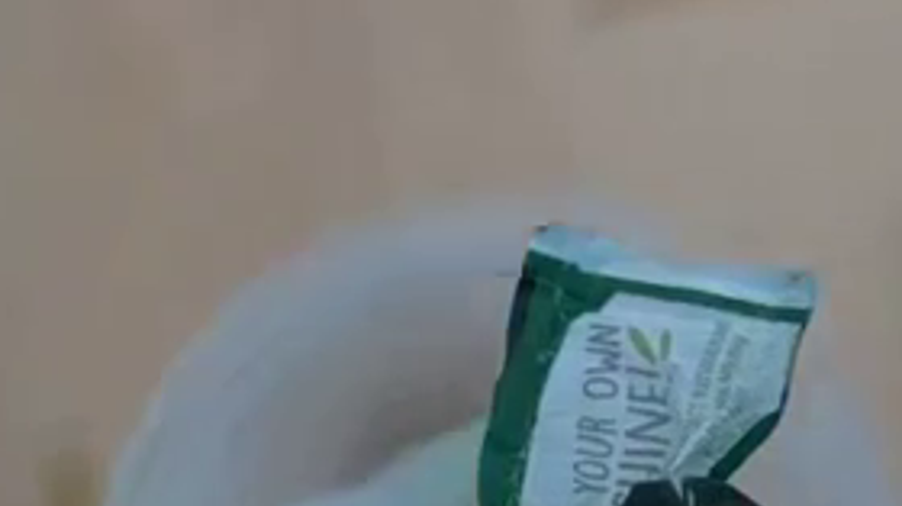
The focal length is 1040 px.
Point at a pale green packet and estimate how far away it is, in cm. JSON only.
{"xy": [649, 362], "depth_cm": 11.4}
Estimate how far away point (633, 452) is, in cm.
11.4
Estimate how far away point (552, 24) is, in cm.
19.5
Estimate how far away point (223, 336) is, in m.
0.188
